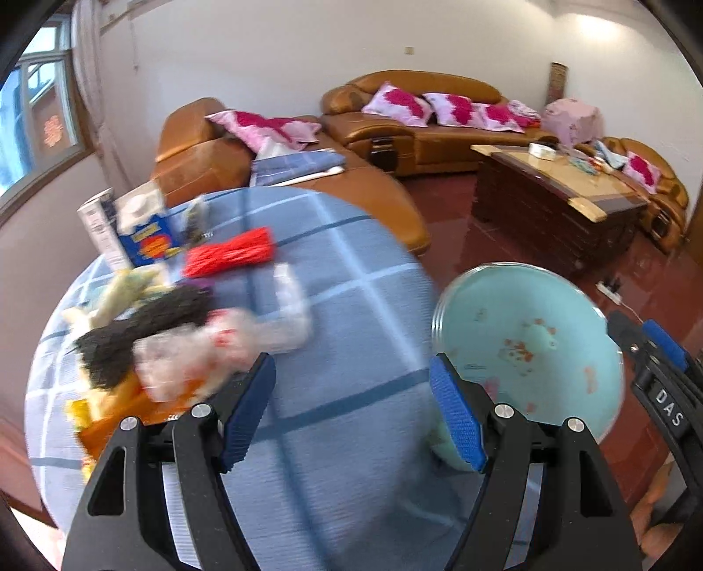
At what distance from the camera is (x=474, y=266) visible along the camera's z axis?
3.880ft

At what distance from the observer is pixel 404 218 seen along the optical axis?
0.83 m

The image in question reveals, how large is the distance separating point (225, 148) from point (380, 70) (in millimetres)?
1950

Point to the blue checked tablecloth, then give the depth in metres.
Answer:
[351,281], 0.250 metres

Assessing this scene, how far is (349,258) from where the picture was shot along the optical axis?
0.27 meters

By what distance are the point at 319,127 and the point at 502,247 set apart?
1564mm

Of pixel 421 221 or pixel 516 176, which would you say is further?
pixel 516 176

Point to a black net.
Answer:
[135,325]

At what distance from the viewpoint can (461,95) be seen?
6.447 ft

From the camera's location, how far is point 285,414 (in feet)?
0.54

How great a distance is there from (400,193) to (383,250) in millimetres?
690

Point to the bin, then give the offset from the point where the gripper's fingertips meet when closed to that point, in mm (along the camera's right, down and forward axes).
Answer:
[540, 333], offset (255, 26, 169)

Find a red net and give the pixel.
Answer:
(229, 252)

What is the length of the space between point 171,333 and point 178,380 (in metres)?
0.03

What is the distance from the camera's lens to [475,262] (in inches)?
47.18

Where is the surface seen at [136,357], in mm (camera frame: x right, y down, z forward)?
(-134, 42, 125)

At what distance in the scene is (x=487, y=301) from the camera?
0.30 meters

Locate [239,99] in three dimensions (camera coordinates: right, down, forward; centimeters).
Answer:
(-98.7, -165.3, 179.5)

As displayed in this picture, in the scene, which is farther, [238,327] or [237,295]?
[237,295]

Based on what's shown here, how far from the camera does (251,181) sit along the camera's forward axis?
101.9 cm

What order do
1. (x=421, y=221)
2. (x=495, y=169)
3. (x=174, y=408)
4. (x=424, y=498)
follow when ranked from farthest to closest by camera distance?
(x=495, y=169)
(x=421, y=221)
(x=174, y=408)
(x=424, y=498)
